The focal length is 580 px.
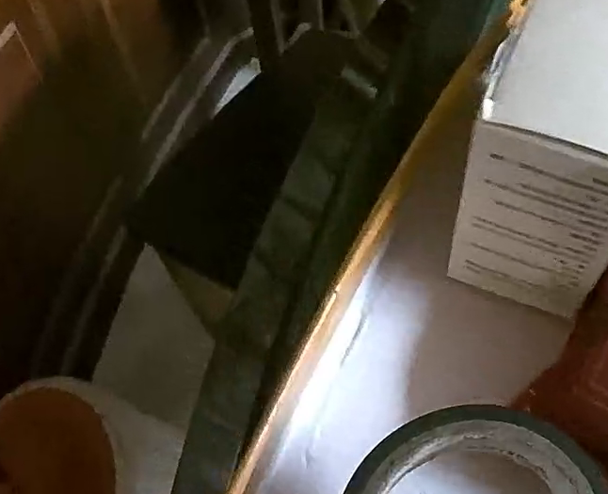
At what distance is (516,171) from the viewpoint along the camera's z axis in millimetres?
134

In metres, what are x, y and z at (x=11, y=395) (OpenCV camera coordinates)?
(-0.373, 0.152, 0.644)

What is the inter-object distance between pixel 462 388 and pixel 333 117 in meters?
0.14

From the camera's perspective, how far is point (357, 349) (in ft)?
0.57

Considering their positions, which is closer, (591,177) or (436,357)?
(591,177)

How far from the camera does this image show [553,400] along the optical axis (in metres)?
0.14

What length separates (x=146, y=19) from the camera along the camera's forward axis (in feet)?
3.51

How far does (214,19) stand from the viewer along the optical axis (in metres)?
1.32

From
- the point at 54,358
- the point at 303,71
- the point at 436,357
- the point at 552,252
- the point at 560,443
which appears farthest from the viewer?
the point at 54,358

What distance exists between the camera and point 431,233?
0.19 m

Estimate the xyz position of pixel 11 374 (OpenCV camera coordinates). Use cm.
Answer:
(-50.0, 17.3, 87.2)

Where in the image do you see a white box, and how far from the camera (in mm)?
(567, 135), 120 mm

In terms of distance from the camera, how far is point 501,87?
0.428ft

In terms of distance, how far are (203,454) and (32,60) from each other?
0.83 m

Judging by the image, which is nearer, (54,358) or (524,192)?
(524,192)

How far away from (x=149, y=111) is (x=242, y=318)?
1.06 m

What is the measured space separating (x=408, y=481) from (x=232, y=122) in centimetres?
57.8

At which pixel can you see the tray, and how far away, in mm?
(331,304), 138 mm

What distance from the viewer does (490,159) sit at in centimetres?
13.5
